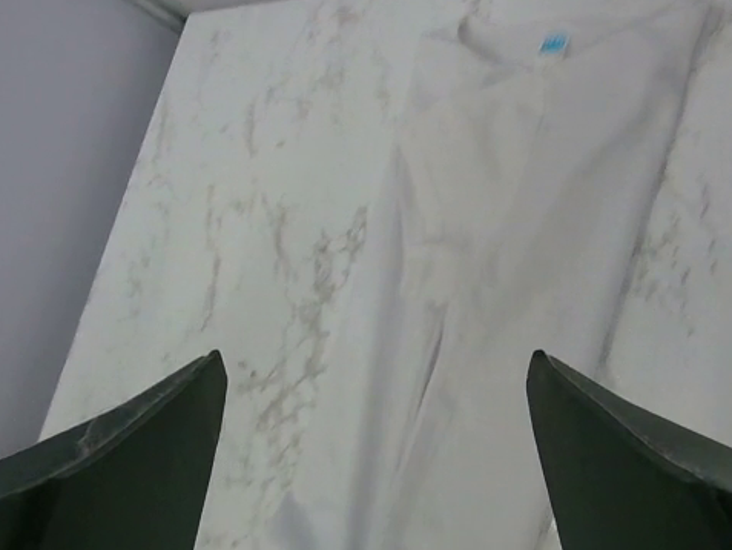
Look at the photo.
For this image, is the spot at pixel [68, 375] less than 100 cm away from the camera? True or false? true
Please determine whether the spot at pixel [470, 295] is closer to the camera than the spot at pixel [122, 25]. True or false? true
What's the 3D distance the spot at pixel [384, 536] to the spot at pixel [68, 375]? Use a full sentence. The 3D distance between the spot at pixel [384, 536] and the spot at pixel [68, 375] comes to 54.0 cm.
The spot at pixel [215, 51] vs the spot at pixel [224, 331]: how much deeper into the scene is the first? Use a full sentence. Relative to the spot at pixel [224, 331], the spot at pixel [215, 51] is further back by 15.3 cm.
I want to know how far the spot at pixel [528, 154] is from the camera. Use a full sentence. In camera coordinates, the spot at pixel [528, 154] has a depth of 43.8 cm.
Judging from the image, how far is the spot at pixel [224, 331] from the spot at pixel [122, 25]? Use a full sentence. The estimated distance from the spot at pixel [122, 25] to the spot at pixel [224, 331] is 48.7 cm.
Find the distance between the spot at pixel [215, 51] and the spot at pixel [528, 154]. Use a full sentence. As the crow flies, the spot at pixel [215, 51] to the spot at pixel [528, 154] is 48.5 cm.
